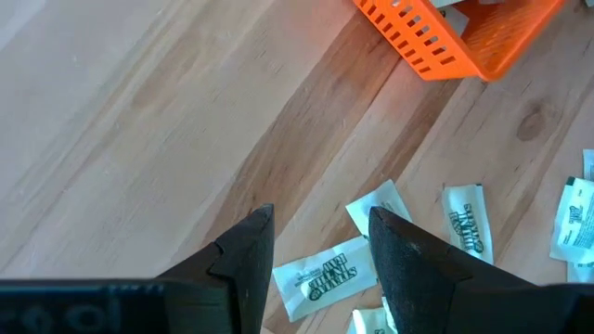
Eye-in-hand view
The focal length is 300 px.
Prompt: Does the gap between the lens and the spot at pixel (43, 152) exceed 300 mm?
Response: no

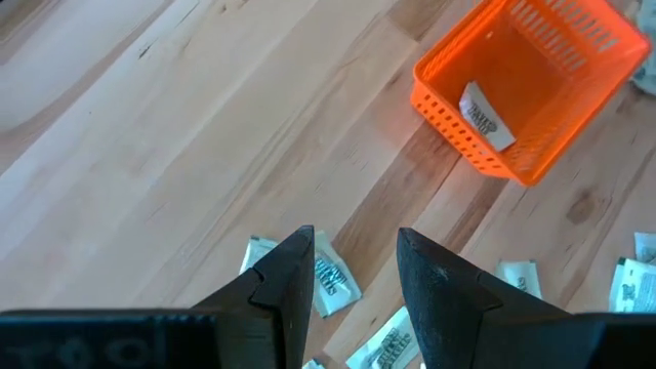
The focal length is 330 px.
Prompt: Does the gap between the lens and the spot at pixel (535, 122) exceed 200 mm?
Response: yes

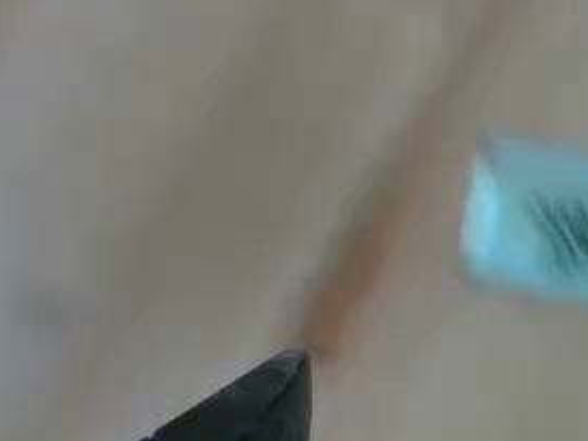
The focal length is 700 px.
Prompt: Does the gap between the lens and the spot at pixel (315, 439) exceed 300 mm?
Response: no

